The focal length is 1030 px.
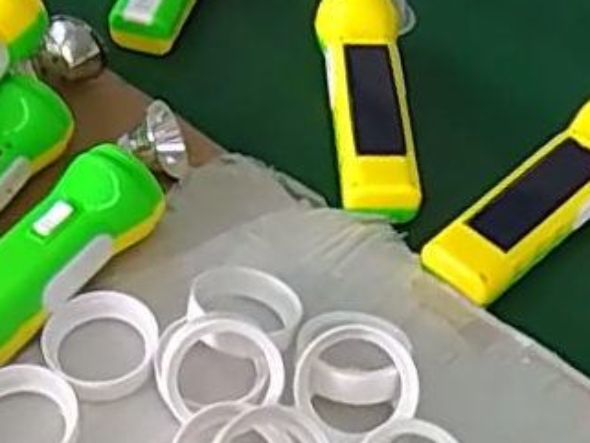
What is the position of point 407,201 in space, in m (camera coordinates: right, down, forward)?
(0.059, -0.011, 0.547)

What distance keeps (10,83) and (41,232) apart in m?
0.10

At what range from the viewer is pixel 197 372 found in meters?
0.48

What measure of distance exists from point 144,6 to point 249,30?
10.3cm

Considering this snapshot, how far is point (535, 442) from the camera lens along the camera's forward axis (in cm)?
46.4

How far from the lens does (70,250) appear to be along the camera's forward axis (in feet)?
1.57

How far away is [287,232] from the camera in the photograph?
1.785 feet

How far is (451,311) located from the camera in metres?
0.51

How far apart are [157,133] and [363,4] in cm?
14.7

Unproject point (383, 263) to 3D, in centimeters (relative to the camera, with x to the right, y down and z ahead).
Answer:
(4.5, 2.1, 52.5)

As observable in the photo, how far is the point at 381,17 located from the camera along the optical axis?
0.60 meters

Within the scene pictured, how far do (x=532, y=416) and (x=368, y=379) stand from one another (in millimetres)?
80

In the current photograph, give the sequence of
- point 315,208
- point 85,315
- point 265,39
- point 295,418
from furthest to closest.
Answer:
point 265,39
point 315,208
point 85,315
point 295,418

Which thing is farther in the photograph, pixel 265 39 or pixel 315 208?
pixel 265 39

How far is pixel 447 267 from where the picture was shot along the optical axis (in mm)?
518

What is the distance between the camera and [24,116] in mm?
533

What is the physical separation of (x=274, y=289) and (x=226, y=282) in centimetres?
2.4

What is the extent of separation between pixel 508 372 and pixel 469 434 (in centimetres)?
4.1

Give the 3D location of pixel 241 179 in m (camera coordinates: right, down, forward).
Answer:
(-0.029, -0.023, 0.565)

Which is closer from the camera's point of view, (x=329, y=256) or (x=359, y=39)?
(x=329, y=256)

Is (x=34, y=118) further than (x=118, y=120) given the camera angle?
No

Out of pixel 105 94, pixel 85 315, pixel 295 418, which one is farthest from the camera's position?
pixel 105 94

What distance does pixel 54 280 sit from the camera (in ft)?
1.55
